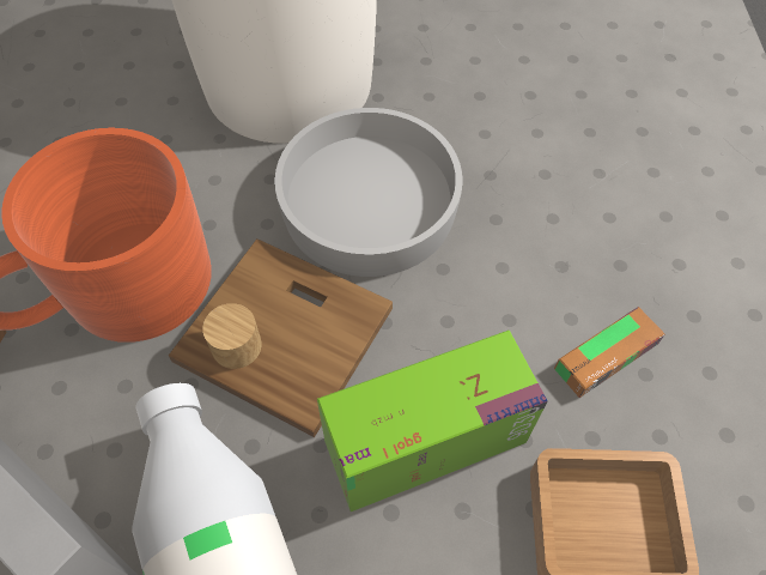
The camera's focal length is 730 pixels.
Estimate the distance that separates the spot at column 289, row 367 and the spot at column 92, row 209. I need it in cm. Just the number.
16
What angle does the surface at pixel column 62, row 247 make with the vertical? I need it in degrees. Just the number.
3
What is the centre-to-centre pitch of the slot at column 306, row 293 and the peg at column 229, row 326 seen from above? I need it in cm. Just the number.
5
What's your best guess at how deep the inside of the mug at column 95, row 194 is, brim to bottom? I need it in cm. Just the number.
8
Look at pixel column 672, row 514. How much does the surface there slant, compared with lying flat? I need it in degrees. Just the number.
89
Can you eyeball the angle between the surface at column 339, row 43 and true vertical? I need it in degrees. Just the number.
1
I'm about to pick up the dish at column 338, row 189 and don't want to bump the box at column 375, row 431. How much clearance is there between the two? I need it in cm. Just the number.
8
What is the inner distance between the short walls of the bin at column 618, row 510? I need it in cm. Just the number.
6
